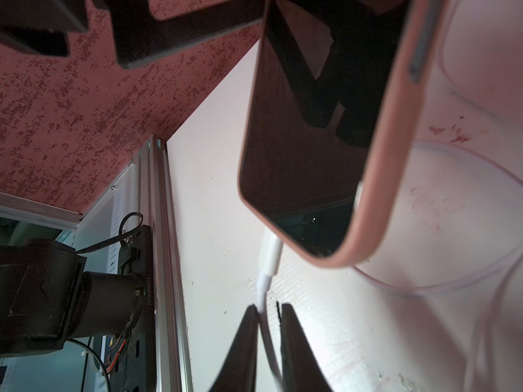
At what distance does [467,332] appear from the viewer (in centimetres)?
11.3

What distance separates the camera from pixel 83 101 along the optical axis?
0.389m

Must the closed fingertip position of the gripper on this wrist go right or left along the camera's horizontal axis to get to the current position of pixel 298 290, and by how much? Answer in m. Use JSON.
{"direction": "right", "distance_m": 0.026}

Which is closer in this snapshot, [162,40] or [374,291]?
[162,40]

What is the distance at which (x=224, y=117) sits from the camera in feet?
1.072

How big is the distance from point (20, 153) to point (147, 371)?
448 mm

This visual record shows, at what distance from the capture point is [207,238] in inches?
10.21

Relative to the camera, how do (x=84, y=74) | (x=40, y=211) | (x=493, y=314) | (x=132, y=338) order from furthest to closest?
1. (x=40, y=211)
2. (x=84, y=74)
3. (x=132, y=338)
4. (x=493, y=314)

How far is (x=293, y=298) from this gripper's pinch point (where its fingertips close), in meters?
0.086

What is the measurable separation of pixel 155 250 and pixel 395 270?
292 millimetres

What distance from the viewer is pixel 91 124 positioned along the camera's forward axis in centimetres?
42.0

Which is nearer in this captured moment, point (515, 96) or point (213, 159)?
point (515, 96)

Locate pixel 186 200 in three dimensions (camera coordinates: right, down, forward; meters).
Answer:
(-0.104, 0.006, 0.313)

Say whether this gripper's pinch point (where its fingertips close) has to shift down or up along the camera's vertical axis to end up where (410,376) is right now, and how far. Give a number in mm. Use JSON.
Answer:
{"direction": "down", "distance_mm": 44}

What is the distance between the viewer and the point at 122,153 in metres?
0.479

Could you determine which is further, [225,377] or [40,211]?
[40,211]

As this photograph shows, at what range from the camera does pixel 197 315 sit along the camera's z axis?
0.230 metres

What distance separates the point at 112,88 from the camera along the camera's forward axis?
391mm

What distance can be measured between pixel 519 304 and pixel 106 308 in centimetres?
33.3

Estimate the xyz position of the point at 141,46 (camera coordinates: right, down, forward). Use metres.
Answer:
(-0.046, -0.053, 0.084)

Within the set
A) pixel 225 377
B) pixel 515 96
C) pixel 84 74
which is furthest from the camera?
pixel 84 74

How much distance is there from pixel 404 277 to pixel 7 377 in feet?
2.482

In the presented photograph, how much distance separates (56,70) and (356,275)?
0.494 m

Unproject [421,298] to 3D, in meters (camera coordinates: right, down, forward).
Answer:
(0.095, 0.057, 0.129)

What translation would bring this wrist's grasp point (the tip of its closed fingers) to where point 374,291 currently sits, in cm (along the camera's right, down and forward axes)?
(7.2, 1.0, 4.8)

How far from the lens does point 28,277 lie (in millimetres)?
189

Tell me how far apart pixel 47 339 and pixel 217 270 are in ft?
0.489
